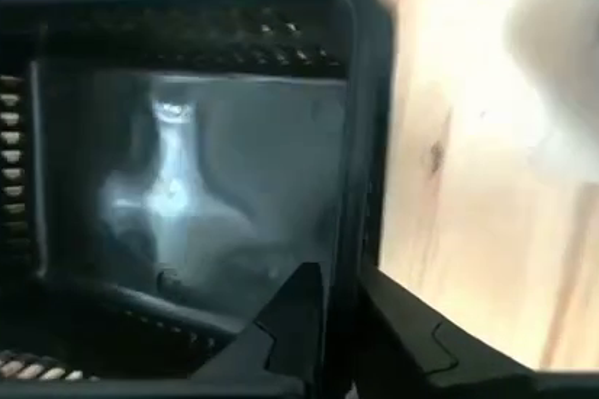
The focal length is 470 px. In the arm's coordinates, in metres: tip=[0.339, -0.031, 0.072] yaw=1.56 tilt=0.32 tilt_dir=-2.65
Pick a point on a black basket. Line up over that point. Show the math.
Black basket: pixel (116, 126)
Spot straight below the gripper: (338, 240)
Error right in the picture ≈ -0.091 m
Error up in the picture ≈ 0.042 m
Picture right, in the arm's axes = (cos(yaw), sin(yaw)) = (cos(1.56), sin(1.56)) = (0.011, 1.000)
Picture up, in the arm's axes = (-sin(yaw), cos(yaw)) = (-1.000, 0.011)
Move = error right * picture right + error up * picture up = -0.091 * (0.011, 1.000) + 0.042 * (-1.000, 0.011) = (-0.043, -0.091) m
New position = tip + move = (0.339, -0.031) + (-0.043, -0.091) = (0.296, -0.122) m
Length of the move = sqrt((-0.043)^2 + (-0.091)^2) = 0.101 m
Lined up already (within 0.02 m)? 0.101 >= 0.02, so no
